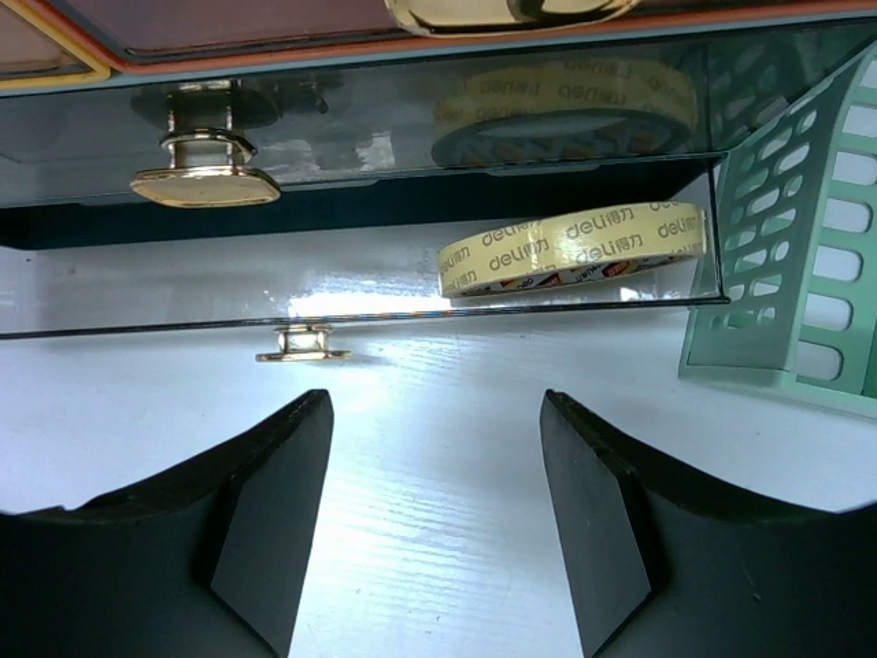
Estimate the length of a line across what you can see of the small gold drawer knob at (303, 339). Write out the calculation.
Physical size: about 1.6 cm
Endpoints: (303, 326), (303, 361)
Apparent size = 361 - 326 = 35 px
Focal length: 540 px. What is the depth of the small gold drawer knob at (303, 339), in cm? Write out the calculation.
Distance = focal length * physical size / apparent size = 540 * 1.6 / 35 = 24.7 cm
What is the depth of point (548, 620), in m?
0.259
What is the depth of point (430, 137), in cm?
16.5
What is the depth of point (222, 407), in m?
0.277
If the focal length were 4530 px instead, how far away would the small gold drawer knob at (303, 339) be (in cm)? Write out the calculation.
Distance = focal length * physical size / apparent size = 4530 * 1.6 / 35 = 207.1 cm
